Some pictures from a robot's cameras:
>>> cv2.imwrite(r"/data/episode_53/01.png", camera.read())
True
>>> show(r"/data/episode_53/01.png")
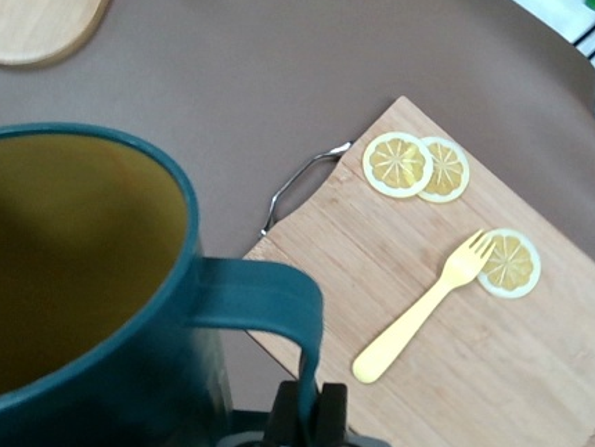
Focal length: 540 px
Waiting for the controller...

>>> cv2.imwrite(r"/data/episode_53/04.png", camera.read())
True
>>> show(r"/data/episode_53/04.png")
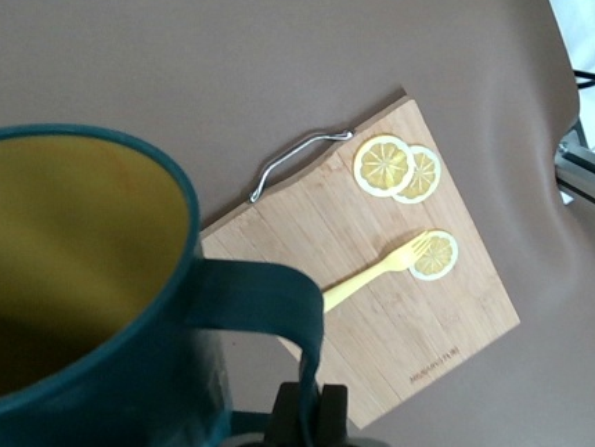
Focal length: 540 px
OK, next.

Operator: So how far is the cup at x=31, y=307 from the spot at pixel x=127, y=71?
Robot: 31.3 cm
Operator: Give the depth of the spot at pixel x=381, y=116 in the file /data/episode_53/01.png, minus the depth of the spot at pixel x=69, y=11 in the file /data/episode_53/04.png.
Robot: 6.9 cm
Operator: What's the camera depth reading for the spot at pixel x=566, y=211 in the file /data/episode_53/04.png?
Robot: 58.3 cm
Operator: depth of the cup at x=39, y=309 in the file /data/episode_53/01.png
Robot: 15.9 cm
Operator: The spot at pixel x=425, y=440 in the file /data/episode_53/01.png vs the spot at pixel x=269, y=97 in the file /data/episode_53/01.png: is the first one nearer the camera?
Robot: yes
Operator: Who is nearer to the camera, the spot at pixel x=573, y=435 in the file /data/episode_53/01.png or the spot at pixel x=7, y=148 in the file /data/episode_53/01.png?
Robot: the spot at pixel x=7, y=148 in the file /data/episode_53/01.png
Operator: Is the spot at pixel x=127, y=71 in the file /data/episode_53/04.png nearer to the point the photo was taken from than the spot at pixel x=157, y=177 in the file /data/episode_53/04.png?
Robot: no
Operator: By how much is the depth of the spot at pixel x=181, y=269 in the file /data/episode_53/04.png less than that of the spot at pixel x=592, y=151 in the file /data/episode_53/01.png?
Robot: 35.7 cm
